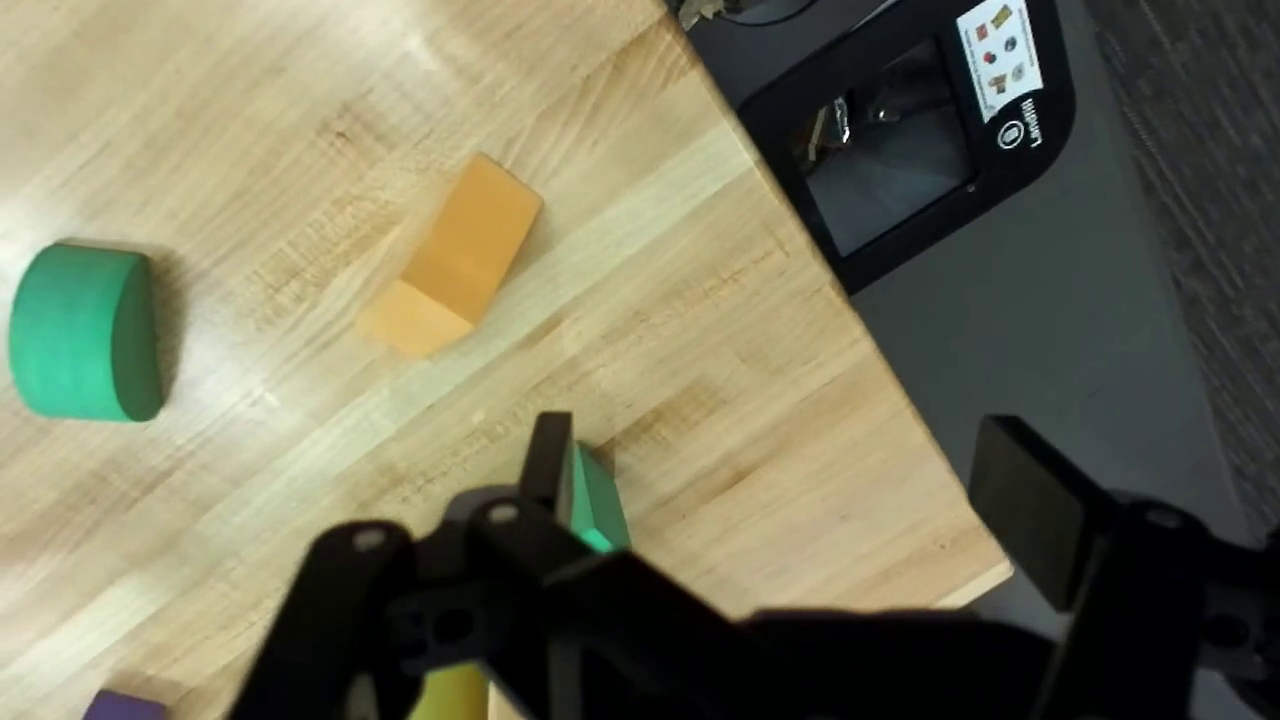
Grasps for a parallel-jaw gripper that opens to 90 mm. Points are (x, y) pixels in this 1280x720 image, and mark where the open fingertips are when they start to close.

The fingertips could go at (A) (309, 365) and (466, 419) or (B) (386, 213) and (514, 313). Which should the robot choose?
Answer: B

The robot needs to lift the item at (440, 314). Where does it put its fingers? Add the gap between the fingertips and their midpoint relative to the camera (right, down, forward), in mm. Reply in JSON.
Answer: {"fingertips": [[383, 238], [496, 315]], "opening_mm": 60, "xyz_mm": [-89, -37, 329]}

